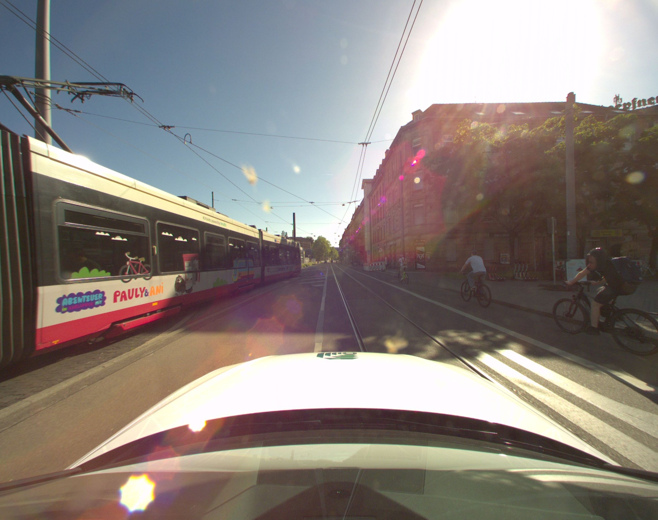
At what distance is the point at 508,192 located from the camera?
16288 millimetres

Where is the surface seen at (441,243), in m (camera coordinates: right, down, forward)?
(10.93, -1.54, 24.87)

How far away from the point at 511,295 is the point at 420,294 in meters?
3.28

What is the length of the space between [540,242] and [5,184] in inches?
1334

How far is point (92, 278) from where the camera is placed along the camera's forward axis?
4108 millimetres

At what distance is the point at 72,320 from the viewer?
3.77 meters

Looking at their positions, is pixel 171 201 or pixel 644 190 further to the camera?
pixel 644 190

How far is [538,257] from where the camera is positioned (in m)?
25.3

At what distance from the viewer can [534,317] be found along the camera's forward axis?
20.9ft

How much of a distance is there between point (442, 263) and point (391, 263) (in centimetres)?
1068

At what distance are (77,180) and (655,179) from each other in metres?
29.0

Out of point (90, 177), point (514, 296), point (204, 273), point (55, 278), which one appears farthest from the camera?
point (514, 296)

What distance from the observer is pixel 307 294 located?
11.0m

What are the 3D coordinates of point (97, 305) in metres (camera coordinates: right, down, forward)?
(-4.00, 0.79, 4.18)

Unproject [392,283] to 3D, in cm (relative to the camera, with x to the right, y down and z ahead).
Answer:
(372, 154, 1556)

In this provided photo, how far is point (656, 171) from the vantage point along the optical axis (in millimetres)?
16129

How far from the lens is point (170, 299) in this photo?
6064 millimetres

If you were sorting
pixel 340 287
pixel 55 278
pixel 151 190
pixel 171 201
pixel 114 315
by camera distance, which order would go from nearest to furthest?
pixel 55 278 < pixel 114 315 < pixel 151 190 < pixel 171 201 < pixel 340 287

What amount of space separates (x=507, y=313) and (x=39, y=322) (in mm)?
9472

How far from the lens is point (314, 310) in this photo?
7.48m

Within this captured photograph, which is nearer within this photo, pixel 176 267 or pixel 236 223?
pixel 176 267

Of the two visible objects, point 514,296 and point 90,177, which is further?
point 514,296

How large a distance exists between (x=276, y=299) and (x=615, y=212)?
27.4 m
